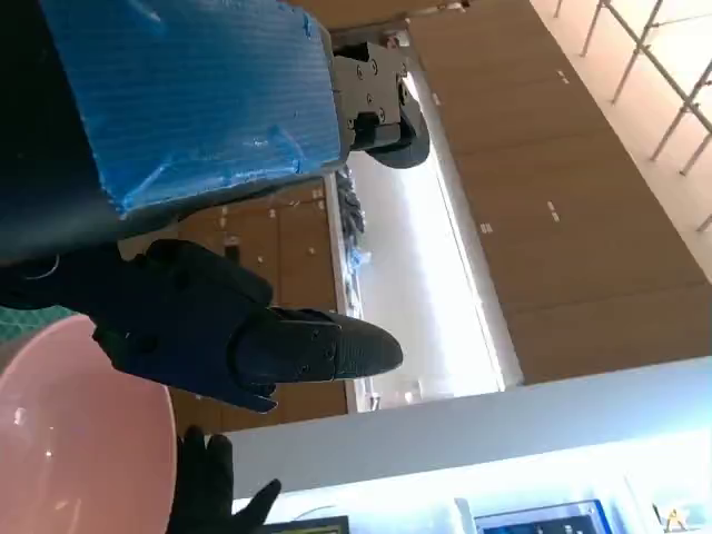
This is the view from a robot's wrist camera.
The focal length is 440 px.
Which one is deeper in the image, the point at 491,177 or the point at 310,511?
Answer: point at 491,177
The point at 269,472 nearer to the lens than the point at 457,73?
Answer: yes
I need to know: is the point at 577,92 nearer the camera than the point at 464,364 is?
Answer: no
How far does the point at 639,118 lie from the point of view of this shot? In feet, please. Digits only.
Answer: 9.3
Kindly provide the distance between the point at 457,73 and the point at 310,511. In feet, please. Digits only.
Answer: 8.7
